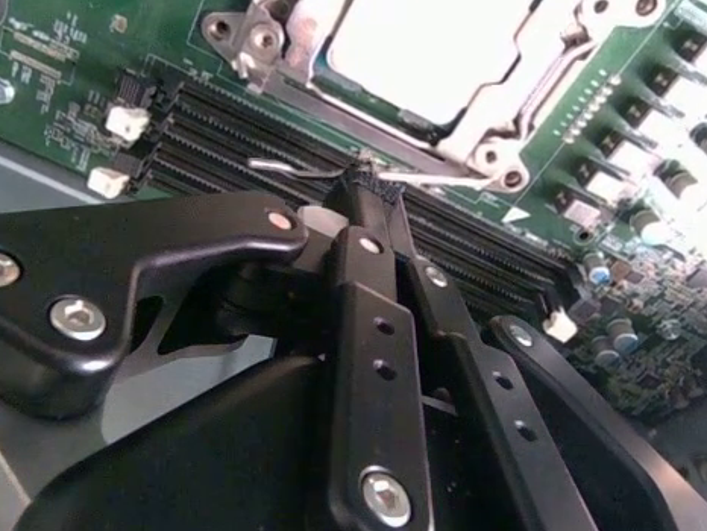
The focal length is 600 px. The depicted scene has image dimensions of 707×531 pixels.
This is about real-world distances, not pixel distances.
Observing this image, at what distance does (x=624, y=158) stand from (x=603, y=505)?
0.105m

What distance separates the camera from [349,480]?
0.065 metres

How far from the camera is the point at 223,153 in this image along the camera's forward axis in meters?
0.175

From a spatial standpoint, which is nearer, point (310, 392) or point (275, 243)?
point (310, 392)

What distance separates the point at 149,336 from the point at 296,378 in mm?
28

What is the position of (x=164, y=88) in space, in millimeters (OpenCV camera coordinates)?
(-51, -47, 156)

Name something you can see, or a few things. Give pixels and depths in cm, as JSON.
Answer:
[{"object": "thin metal lever", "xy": [282, 164], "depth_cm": 17.6}, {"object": "cpu cover", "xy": [565, 29], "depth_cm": 15.2}]

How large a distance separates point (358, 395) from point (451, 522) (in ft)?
0.062

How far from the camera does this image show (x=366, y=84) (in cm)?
15.7

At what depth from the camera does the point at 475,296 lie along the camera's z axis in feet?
0.671

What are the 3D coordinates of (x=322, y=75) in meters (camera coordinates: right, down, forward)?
(-0.008, -0.051, 0.159)

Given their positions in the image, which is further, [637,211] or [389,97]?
[637,211]

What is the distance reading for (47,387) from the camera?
0.067 m

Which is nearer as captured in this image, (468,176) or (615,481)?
(615,481)

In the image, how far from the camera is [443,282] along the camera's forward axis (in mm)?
125

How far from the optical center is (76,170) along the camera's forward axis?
184 millimetres

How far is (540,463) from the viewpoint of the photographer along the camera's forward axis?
8.0 centimetres

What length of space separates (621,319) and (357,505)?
17.6 cm
